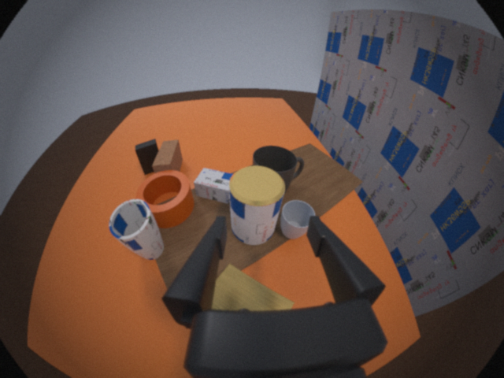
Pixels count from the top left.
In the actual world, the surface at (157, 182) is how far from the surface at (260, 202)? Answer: 231 mm.
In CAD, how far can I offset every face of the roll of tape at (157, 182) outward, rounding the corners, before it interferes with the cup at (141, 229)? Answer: 12 mm.
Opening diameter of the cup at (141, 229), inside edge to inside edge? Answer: 59 mm.
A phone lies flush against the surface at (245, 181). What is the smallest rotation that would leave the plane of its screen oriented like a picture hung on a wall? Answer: 90 degrees.
